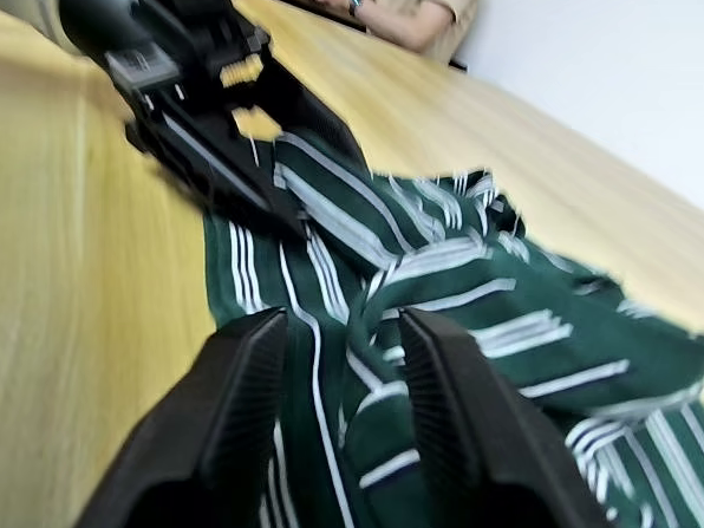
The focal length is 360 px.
| sensor-to-point at (379, 190) distance | 0.17 m. |
| depth of the point at (349, 252) | 0.17 m. |
| depth of the point at (346, 212) | 0.17 m. |
| distance camera to the point at (350, 255) | 0.17 m. |
| d(the point at (379, 190), the point at (350, 255)) | 0.03 m. |
| depth at the point at (188, 180) | 0.16 m. |
| viewer distance to the point at (239, 160) | 0.16 m. |
| the point at (427, 260) camera range | 0.16 m. |
